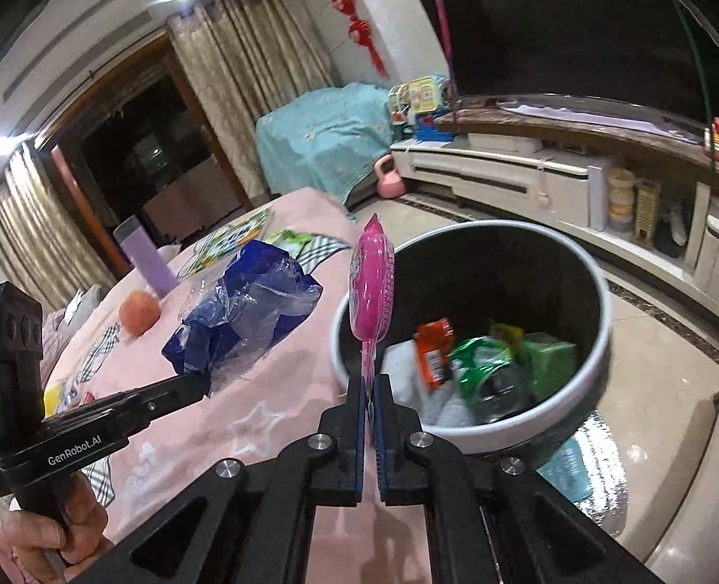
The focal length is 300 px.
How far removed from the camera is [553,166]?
73.8cm

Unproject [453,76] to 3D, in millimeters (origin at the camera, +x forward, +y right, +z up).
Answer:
(1015, 409, 961)

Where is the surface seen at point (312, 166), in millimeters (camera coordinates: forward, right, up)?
(1538, -261, 696)

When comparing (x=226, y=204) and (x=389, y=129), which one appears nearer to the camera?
(x=389, y=129)

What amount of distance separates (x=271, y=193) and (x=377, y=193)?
998mm

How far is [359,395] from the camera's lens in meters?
0.102

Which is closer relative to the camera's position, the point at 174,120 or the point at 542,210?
the point at 542,210

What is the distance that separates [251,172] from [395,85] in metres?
1.408

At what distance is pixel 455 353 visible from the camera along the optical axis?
0.271 metres

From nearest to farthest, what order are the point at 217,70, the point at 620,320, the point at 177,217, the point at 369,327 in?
the point at 369,327 < the point at 620,320 < the point at 217,70 < the point at 177,217

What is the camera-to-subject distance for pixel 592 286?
0.520 feet

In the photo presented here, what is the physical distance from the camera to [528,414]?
11.5 centimetres

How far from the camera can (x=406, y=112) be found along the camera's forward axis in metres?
1.450

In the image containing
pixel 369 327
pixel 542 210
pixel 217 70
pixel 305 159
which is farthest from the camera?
pixel 217 70

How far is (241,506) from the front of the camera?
5.6cm

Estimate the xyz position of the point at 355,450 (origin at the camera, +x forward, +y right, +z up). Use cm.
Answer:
(7.6, -0.1, -4.5)

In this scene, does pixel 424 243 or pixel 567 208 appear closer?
pixel 424 243

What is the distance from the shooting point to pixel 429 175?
4.617 feet

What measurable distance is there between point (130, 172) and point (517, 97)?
4.020 meters

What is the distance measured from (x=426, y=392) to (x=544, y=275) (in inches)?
5.88

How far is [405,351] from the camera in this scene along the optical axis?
270 mm

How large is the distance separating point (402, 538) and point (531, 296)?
0.772ft

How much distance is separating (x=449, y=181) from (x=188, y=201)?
3.393 m
